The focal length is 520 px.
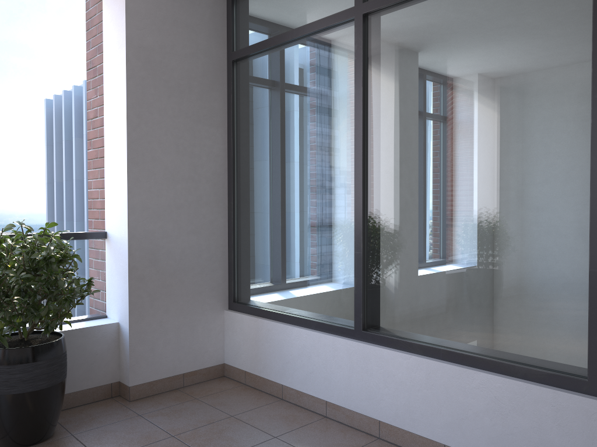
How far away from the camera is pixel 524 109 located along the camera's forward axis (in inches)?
89.6

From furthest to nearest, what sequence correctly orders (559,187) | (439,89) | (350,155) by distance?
(350,155), (439,89), (559,187)

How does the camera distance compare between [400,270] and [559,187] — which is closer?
[559,187]

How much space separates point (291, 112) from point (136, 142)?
1.03 meters

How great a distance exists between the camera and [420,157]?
2674 mm

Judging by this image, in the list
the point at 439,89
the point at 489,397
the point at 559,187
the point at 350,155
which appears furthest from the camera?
the point at 350,155

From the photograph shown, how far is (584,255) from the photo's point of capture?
2.11 meters

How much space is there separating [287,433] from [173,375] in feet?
3.52

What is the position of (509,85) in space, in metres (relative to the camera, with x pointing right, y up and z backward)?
(0.95, 0.62, -2.33)

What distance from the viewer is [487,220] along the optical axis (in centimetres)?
241

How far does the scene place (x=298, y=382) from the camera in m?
3.29

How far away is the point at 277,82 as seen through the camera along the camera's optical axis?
11.4 feet

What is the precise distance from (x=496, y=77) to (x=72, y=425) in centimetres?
296

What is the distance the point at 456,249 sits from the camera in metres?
2.53

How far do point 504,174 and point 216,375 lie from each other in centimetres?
253

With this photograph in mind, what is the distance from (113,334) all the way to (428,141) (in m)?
2.36

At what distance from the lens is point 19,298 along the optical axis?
2.54 m

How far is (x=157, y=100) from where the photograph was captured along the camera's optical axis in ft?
11.4

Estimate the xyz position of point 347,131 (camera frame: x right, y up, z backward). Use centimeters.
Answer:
(29, 54, -303)

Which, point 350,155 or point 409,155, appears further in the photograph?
point 350,155

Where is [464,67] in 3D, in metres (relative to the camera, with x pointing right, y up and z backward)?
(0.80, 0.75, -2.48)

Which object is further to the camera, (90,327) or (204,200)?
(204,200)

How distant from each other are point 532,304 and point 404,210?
79cm
